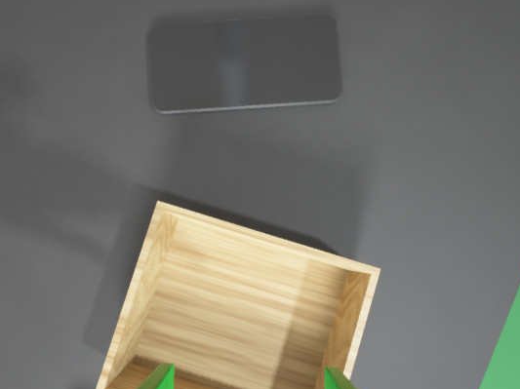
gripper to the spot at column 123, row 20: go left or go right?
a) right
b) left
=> b)
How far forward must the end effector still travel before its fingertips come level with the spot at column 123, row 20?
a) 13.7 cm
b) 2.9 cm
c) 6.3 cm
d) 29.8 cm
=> a)
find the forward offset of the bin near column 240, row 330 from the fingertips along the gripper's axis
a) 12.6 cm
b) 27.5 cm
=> a)
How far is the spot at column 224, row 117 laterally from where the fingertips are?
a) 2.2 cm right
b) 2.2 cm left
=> b)
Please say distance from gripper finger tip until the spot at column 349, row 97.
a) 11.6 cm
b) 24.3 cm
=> b)
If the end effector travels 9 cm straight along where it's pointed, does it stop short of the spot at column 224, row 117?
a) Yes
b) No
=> a)
